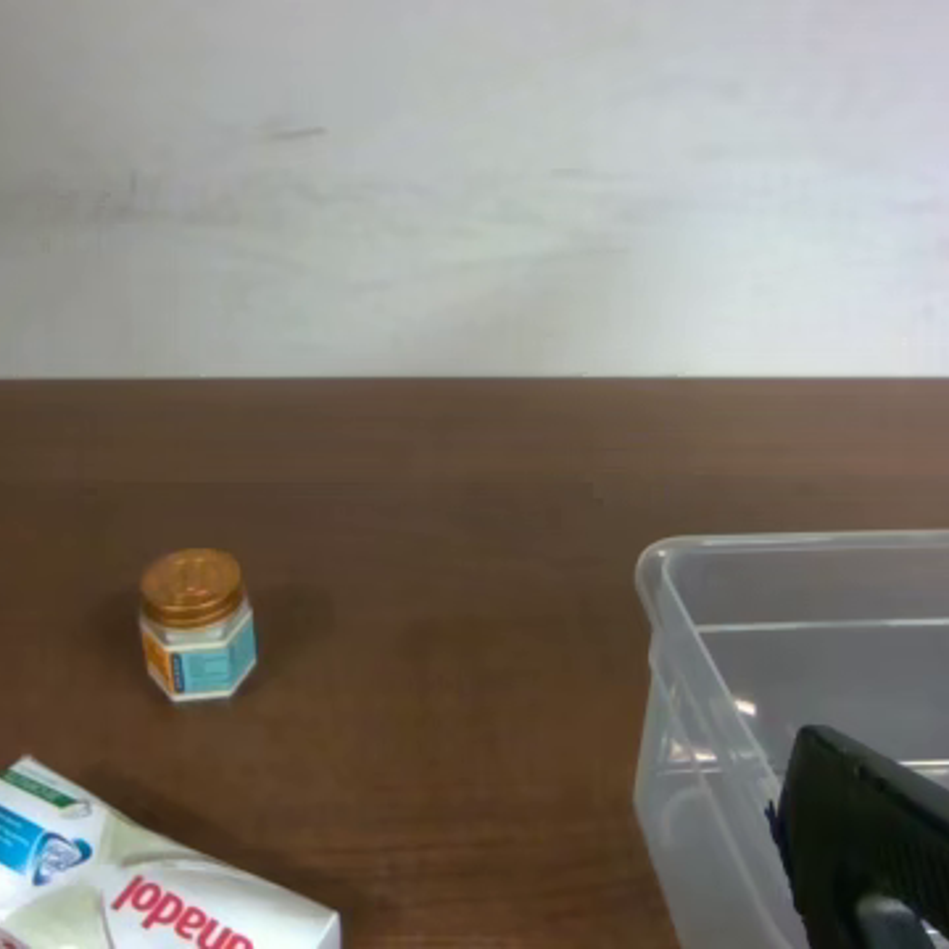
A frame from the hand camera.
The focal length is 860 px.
Query: After a pan to centre the white toothpaste box at (77, 881) that goes twice as far as needed, on which side of centre does the white toothpaste box at (77, 881) end up, left or right?
Result: right
Query: If someone accidentally deleted half the image and the jar survived, which half went, right or left?
Result: right
